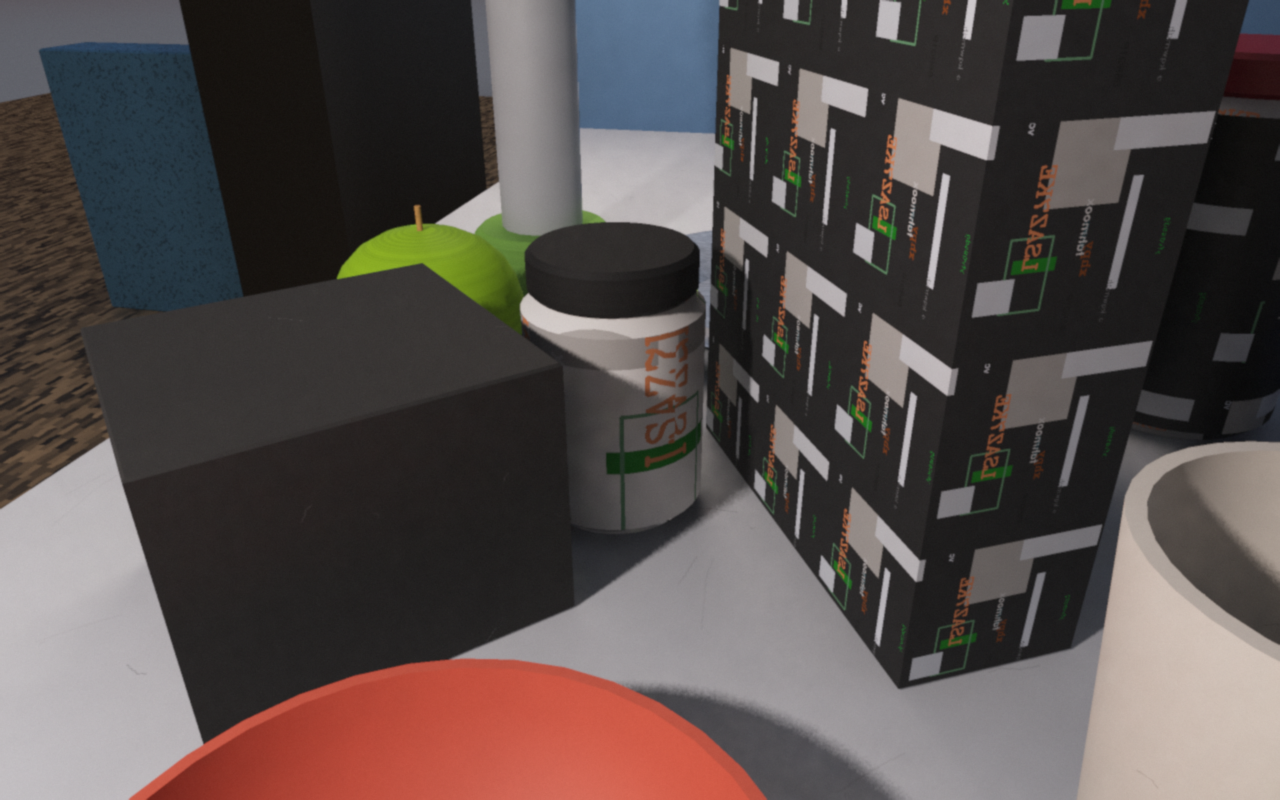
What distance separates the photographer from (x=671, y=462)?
30.6 cm

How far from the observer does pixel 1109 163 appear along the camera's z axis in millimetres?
195

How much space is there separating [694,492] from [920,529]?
10.8 cm

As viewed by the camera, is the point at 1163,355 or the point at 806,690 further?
the point at 1163,355

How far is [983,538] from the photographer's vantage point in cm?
23.5

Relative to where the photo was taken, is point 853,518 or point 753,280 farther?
point 753,280

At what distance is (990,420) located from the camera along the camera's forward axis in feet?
0.714

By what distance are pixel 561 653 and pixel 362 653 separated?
5.6 cm

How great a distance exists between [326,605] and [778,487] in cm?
15.4

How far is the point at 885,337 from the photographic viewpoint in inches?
9.19

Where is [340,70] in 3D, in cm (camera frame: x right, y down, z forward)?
(-53.1, -58.4, 161.9)

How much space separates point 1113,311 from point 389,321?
0.194 m

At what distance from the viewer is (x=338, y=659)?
24.3cm

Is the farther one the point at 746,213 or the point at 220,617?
the point at 746,213

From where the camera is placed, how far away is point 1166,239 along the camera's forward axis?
20.8 centimetres

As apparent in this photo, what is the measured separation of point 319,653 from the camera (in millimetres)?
239

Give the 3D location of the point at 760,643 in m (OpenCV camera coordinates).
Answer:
(0.036, 0.072, 0.270)
